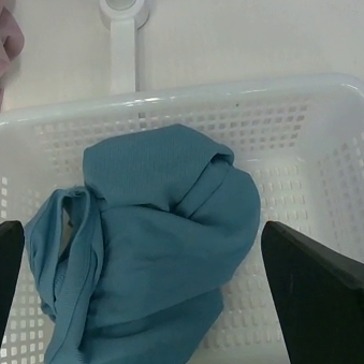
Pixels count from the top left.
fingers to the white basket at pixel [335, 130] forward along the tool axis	7.8 in.
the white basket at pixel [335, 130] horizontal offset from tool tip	Right 6.9 in.
